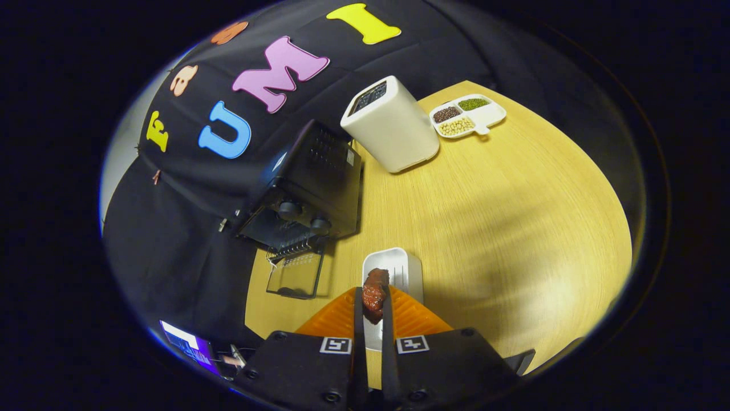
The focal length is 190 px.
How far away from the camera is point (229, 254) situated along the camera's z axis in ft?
2.780

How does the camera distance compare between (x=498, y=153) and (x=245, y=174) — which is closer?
(x=498, y=153)

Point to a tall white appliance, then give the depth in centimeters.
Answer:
(394, 125), 26.4 centimeters

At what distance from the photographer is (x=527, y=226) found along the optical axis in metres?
0.169

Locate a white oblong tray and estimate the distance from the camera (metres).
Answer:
[402, 268], 0.215 metres

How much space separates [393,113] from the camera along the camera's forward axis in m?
0.247

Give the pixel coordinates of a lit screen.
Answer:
[189,342]

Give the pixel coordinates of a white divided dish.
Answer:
(493, 117)

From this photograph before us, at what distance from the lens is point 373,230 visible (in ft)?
1.119

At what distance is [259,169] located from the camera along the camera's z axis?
816 mm

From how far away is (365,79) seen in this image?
51.2 cm

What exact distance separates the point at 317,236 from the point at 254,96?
0.729m

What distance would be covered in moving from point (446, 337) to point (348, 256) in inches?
11.91

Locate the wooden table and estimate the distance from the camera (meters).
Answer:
(513, 229), 0.181 meters

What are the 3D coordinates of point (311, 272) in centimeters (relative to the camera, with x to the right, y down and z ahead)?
(-13.8, 15.7, 40.1)

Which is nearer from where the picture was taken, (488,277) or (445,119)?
(488,277)

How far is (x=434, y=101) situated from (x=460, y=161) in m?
0.302

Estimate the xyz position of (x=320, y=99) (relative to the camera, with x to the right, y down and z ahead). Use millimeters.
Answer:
(-190, -500, 573)

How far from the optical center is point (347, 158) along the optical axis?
0.407 meters

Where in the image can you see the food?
(374, 290)

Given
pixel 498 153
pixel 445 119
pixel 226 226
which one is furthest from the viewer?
pixel 226 226

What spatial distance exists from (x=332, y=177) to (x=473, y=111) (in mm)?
328

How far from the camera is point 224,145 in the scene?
2.159 feet
